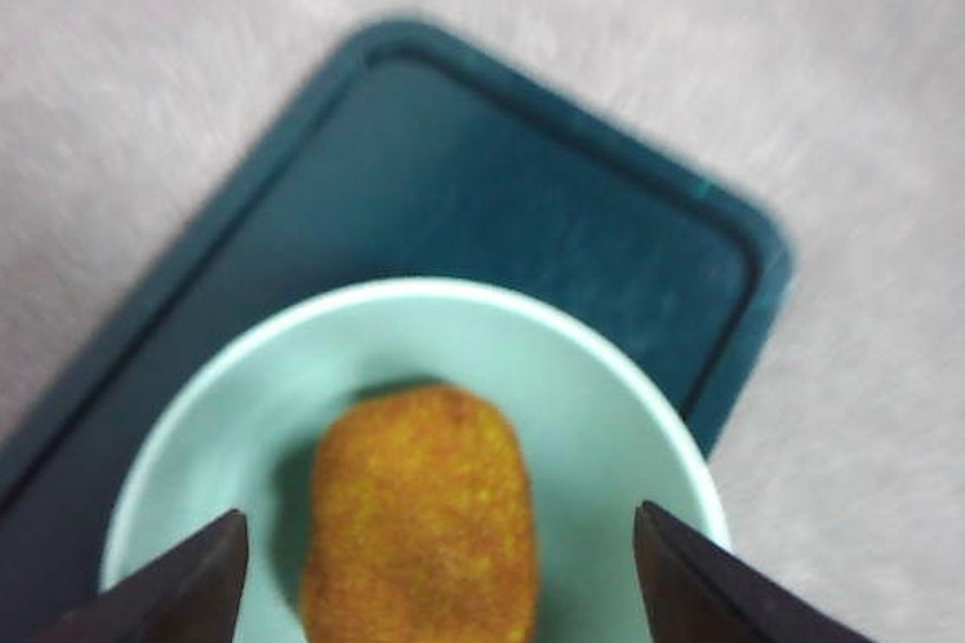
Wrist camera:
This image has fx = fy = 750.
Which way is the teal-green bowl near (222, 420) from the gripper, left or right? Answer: For the teal-green bowl near (222, 420), it's left.
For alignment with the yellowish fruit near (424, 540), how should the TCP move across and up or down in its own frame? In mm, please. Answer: It's 5 millimetres to the left and 25 millimetres down in the gripper's frame.
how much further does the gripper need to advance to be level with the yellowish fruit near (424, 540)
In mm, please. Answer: 32 millimetres more.
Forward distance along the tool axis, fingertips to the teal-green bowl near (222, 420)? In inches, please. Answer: Roughly 1.9 inches.
